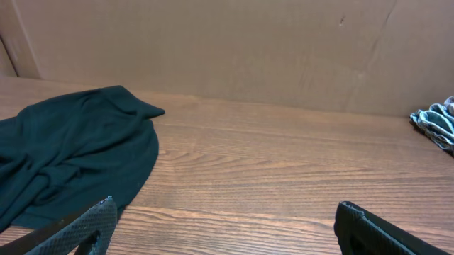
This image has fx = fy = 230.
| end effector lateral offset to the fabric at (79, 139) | 0.242 metres to the left |
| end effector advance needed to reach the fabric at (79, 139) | 0.256 metres |
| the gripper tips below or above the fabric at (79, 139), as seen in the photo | below |
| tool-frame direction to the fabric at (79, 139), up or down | down |
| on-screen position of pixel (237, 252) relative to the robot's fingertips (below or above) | below |
